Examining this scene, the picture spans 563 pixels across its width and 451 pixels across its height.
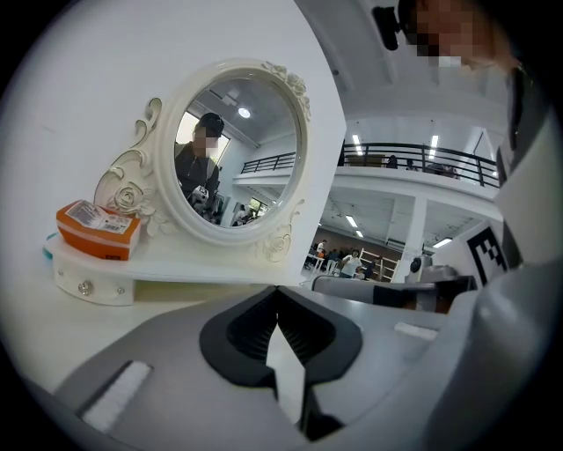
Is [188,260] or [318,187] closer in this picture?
[188,260]

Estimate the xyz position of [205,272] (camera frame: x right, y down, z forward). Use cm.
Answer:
(-16.3, 11.1, 27.0)

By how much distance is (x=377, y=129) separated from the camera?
9.761ft

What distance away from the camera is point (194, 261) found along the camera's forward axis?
0.329 meters

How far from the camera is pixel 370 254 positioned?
165.27 inches

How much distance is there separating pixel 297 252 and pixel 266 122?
2.033 feet

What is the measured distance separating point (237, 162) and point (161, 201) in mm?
247

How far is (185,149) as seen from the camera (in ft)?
0.884

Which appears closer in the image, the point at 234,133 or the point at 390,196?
the point at 234,133

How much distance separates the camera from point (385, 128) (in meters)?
2.760

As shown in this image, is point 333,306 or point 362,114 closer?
point 333,306

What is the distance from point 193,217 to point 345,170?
3047 millimetres

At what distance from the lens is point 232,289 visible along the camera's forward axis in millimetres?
405

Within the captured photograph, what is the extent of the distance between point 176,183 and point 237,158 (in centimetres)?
20.3

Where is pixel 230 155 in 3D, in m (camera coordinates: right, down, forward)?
(-0.143, -0.210, 0.369)

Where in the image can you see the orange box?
(98, 230)

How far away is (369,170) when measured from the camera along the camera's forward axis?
2203 mm

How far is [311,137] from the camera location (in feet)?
1.762
